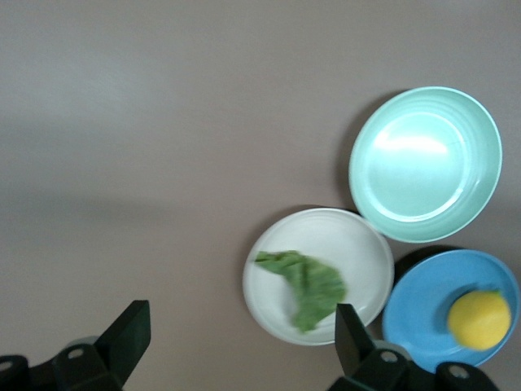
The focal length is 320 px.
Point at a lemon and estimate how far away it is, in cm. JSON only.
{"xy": [480, 318], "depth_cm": 41.5}
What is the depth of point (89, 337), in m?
0.446
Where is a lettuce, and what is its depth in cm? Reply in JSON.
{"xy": [305, 286], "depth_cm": 42.9}
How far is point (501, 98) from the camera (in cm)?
40.6
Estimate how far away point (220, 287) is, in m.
0.441
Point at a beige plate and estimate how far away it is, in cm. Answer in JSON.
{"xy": [361, 252], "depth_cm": 43.2}
